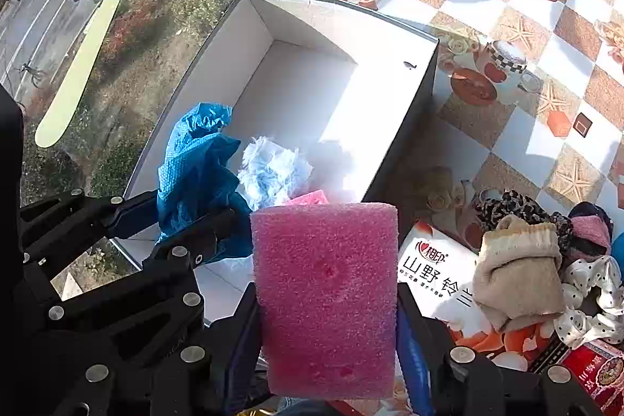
Along the viewing direction, how far away is the teal cloth located at column 197, row 184, in cm? Answer: Approx. 16.4 cm
Let's figure out how wide the pink sponge block located at column 323, row 261 is. (in cm) Answer: Approx. 4.4 cm
